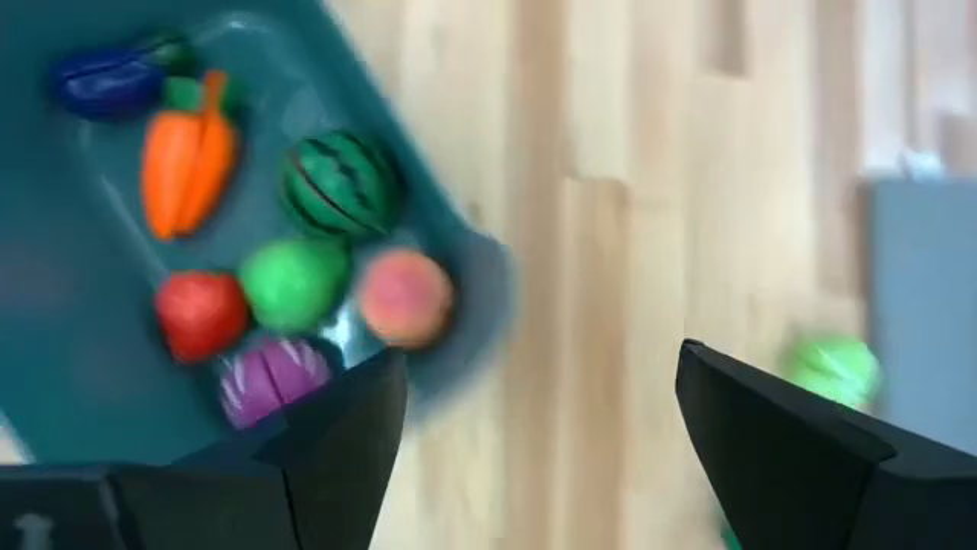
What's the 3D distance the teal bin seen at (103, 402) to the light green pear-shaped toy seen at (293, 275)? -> It's about 96mm.
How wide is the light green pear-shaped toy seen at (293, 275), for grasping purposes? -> Approximately 54mm.
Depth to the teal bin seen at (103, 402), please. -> Approximately 210mm.
